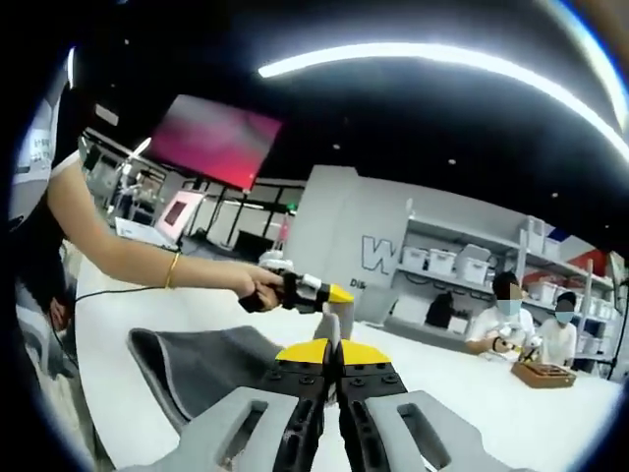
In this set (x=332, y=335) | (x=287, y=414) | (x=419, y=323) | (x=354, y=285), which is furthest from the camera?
(x=354, y=285)

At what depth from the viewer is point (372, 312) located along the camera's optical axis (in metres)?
1.86

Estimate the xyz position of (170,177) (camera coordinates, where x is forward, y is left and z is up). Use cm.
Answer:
(457.6, 449.4, 197.2)

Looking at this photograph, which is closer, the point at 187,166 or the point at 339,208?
the point at 187,166

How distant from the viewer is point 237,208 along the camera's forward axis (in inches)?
183.81

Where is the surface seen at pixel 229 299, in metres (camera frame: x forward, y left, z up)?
(0.743, 0.379, -0.212)

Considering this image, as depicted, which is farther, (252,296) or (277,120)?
(277,120)

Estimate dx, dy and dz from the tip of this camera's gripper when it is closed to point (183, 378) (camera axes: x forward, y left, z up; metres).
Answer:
(0.083, 0.225, -0.144)

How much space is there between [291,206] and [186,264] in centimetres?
392.5

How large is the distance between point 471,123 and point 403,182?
1.53 m

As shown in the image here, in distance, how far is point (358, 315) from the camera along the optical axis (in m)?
1.94

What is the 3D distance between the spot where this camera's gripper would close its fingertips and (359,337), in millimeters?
774

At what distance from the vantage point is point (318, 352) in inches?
3.71

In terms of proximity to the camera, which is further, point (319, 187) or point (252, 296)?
point (319, 187)

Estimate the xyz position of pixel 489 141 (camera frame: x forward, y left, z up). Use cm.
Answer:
(155.5, -181.9, 115.8)

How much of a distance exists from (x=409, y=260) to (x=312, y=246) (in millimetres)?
1400

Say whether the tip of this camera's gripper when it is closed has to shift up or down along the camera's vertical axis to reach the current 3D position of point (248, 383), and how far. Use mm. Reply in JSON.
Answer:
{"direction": "down", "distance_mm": 180}

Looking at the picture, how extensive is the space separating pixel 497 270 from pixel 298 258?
9.498 ft

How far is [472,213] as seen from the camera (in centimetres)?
245.1

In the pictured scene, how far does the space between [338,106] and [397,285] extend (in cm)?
240.5

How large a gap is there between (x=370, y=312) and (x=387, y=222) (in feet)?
4.85

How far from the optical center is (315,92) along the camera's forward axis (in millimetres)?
1981

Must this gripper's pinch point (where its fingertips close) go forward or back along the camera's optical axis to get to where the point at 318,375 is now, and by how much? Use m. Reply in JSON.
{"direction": "back", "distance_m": 0.052}

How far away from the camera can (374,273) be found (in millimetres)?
2811

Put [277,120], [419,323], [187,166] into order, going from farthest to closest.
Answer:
[419,323] > [277,120] > [187,166]

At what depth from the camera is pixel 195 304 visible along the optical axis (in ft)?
1.76

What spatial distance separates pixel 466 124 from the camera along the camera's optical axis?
5.133 ft
